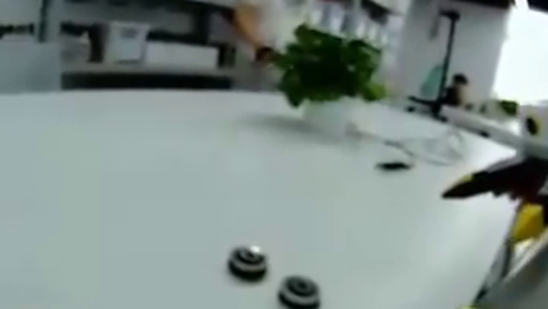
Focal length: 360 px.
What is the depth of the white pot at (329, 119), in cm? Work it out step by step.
Actual span ≈ 14.7 cm
Edges: (304, 117), (353, 117)
Span in pixels = 353 - 304 = 49 px
Distance = focal length · actual span / span in pixels = 360 · 14.7 / 49 = 108.0 cm
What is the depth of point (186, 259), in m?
0.38
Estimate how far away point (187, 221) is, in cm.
45.4
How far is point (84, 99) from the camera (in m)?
1.00
